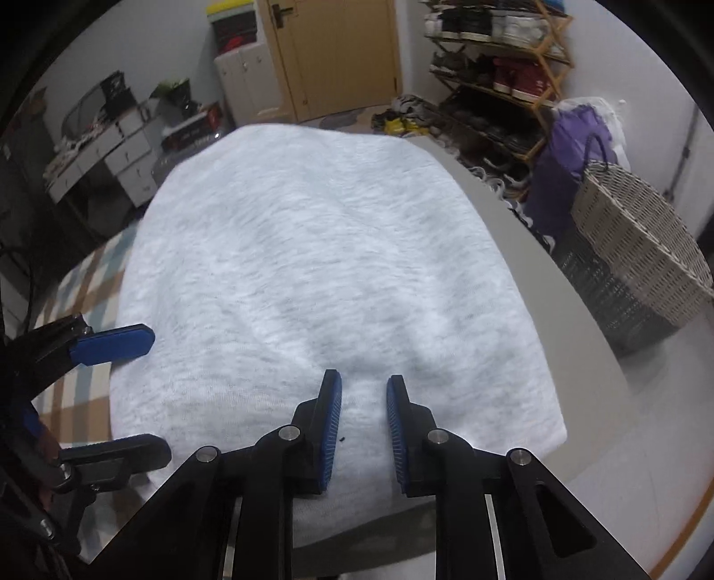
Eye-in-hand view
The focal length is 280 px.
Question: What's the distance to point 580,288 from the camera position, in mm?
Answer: around 512 mm

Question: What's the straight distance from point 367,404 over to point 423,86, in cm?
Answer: around 208.2 cm

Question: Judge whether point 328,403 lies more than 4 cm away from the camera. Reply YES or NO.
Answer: YES

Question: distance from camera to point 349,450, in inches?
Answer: around 3.8 in

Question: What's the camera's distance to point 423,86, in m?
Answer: around 1.427 m

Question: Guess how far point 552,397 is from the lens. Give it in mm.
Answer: around 106 mm

